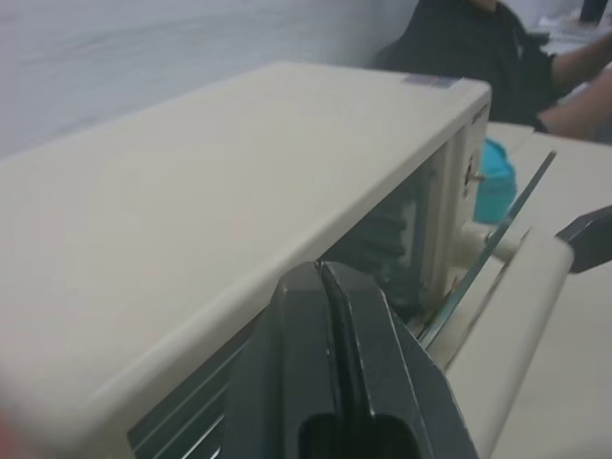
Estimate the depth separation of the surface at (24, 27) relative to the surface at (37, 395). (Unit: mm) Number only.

340

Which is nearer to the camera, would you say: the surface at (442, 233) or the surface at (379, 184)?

surface at (379, 184)

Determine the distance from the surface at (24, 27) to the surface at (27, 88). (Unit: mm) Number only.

58

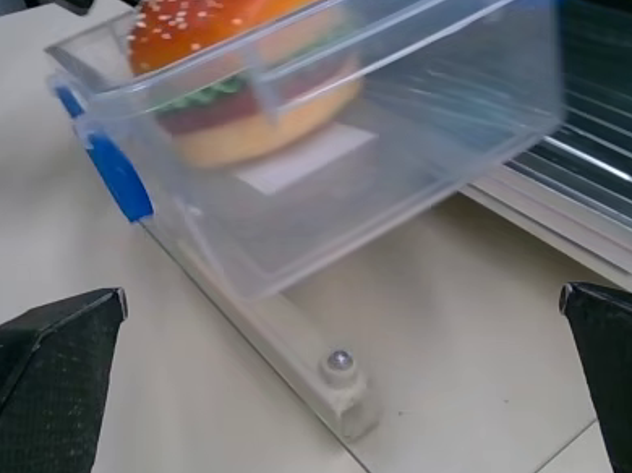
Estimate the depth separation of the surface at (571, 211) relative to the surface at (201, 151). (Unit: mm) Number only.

84

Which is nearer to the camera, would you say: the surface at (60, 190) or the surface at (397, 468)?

surface at (397, 468)

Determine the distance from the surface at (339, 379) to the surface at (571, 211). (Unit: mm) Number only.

126

